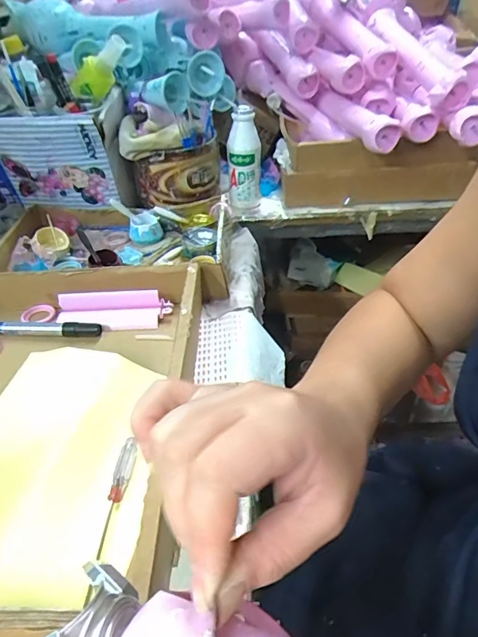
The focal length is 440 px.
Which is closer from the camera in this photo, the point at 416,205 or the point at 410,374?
the point at 410,374

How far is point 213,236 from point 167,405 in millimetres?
435

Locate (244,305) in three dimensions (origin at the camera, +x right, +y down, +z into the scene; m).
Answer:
(0.006, -0.015, 0.509)

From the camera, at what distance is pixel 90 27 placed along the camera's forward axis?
640 mm

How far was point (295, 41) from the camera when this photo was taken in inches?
27.67

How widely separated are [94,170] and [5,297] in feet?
0.683

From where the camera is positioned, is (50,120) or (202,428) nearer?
(202,428)

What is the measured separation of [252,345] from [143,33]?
50.3 centimetres

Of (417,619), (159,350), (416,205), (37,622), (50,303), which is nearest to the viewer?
(37,622)

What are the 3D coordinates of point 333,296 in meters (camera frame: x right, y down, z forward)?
(0.191, -0.045, 0.889)

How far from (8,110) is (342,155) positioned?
1.501ft

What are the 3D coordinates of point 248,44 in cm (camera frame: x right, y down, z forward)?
(1.7, -48.0, 76.8)

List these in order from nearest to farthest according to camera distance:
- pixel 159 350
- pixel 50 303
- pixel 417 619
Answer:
pixel 417 619 < pixel 159 350 < pixel 50 303

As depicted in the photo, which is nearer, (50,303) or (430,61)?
(50,303)

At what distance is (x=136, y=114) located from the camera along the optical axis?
608 millimetres

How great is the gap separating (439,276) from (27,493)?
1.086ft

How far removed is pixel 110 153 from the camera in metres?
0.577

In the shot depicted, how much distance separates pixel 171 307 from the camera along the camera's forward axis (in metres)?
0.491

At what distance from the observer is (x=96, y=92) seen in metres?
0.579

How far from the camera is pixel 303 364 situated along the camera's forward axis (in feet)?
3.185

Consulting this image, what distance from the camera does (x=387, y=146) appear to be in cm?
60.2

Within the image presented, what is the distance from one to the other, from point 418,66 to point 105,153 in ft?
1.470

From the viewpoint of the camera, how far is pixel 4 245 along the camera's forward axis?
0.553 m
